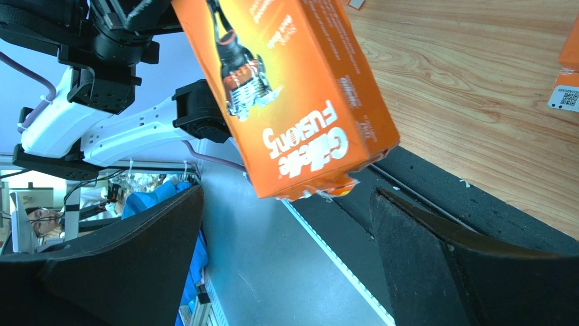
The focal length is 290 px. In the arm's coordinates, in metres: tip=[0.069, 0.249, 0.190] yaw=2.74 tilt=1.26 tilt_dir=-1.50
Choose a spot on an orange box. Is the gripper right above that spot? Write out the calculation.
Orange box: pixel (270, 91)
Going straight down, the gripper lands at: (464, 196)
Gap right in the picture ≈ 0.001 m
Gap up in the picture ≈ 0.053 m
Picture right, in the arm's axes = (cos(yaw), sin(yaw)) = (cos(2.74), sin(2.74)) = (-0.920, 0.391)
Picture up, in the arm's axes = (-sin(yaw), cos(yaw)) = (-0.391, -0.920)
Move = gap right × picture right + gap up × picture up = 0.001 × (-0.920, 0.391) + 0.053 × (-0.391, -0.920) = (-0.022, -0.048) m
Goal = tip + move = (0.069, 0.249) + (-0.022, -0.048) = (0.047, 0.201) m
Length of the move = √((-0.022)² + (-0.048)²) = 0.053 m
Lined up (within 0.02 m)? 0.053 ≥ 0.02, so no
